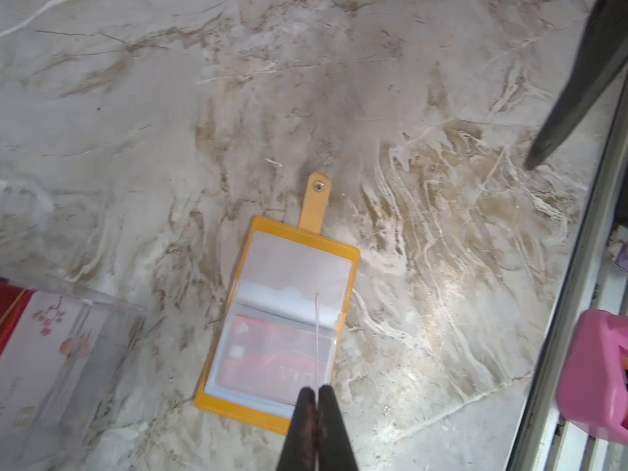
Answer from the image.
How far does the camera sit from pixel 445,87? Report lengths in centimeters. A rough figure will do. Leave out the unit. 34
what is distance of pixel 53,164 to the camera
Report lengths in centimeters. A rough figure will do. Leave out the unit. 28
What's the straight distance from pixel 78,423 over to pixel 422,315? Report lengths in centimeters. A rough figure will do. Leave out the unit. 30
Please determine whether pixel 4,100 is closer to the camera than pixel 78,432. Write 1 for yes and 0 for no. 0
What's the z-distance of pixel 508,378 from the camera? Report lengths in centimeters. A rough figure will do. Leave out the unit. 26
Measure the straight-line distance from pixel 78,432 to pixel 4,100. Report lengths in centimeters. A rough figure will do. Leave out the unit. 30
